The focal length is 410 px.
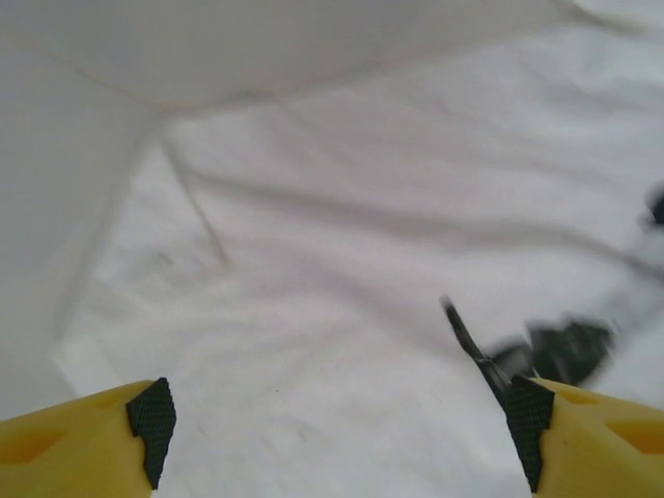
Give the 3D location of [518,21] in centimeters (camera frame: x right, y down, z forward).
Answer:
(12.4, -15.2, 27.0)

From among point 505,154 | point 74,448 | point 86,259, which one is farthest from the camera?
point 505,154

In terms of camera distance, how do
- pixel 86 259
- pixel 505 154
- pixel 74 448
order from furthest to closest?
pixel 505 154 > pixel 86 259 > pixel 74 448

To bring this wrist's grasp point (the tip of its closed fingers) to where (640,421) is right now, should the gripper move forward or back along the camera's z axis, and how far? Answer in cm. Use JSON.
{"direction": "back", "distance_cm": 2.4}

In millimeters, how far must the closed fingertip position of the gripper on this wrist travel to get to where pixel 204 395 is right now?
144

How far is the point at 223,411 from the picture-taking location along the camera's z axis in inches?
8.47

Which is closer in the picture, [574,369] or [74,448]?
[74,448]

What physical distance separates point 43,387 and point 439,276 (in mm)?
218

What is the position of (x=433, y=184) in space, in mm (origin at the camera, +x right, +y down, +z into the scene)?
(62, -39, 251)

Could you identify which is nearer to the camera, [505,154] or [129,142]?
[129,142]

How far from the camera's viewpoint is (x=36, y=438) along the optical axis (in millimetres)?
72

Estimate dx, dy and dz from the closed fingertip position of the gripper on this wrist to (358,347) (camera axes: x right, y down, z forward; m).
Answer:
(0.013, 0.022, 0.142)

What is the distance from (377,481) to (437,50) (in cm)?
26.4

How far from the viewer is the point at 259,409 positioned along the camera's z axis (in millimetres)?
220

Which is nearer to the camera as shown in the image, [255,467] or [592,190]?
[255,467]

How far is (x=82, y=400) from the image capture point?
0.080 m

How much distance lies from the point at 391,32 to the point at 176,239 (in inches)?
6.88

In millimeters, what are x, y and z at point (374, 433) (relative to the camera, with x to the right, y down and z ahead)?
(24, 108, 237)

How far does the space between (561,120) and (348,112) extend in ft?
0.505

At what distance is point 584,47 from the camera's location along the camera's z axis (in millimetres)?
285

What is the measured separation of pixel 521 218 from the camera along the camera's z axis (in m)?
0.267

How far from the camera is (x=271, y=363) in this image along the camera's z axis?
0.729 feet

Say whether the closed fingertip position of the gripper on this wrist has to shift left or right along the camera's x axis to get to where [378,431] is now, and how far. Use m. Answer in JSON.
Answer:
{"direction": "right", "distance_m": 0.025}

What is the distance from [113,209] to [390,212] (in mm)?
150

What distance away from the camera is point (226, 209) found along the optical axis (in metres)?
0.218

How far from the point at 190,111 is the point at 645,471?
223 mm

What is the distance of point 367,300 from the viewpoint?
0.238 m
